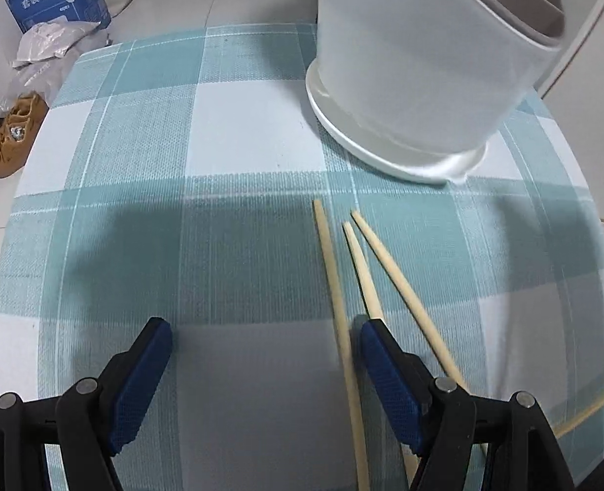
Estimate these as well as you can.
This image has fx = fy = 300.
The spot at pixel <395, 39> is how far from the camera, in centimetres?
The spot at pixel <395, 39> sits about 8.3 centimetres away.
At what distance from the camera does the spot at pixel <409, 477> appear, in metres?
The spot at pixel <409, 477> sits about 0.097 metres away.
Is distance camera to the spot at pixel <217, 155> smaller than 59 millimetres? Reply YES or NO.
NO
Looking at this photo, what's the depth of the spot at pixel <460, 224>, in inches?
Maybe 5.8 inches.
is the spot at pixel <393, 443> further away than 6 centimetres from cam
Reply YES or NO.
YES
